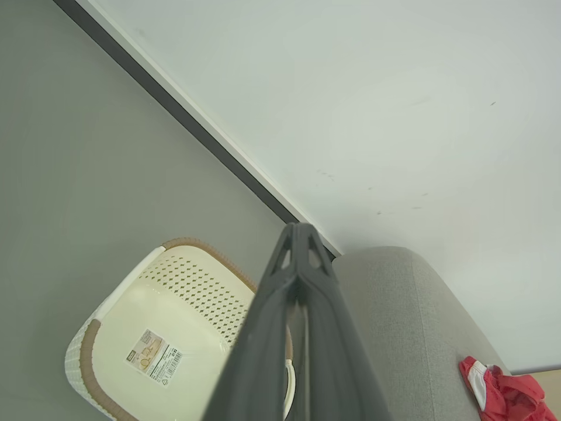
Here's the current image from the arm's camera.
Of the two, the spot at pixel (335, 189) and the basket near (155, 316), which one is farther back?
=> The spot at pixel (335, 189) sits farther back.
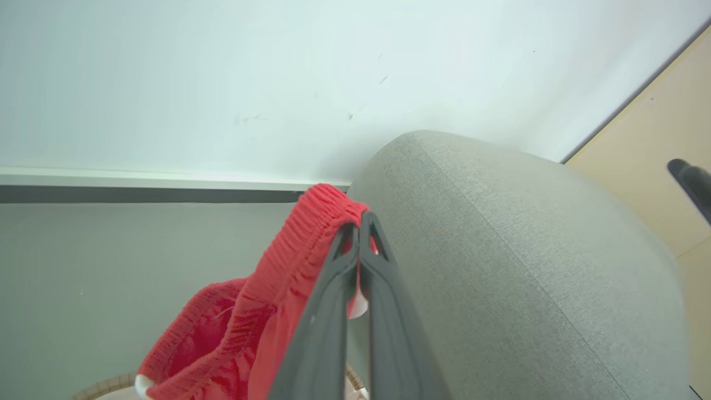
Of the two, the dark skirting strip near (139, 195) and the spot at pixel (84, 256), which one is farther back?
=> The dark skirting strip near (139, 195) sits farther back.
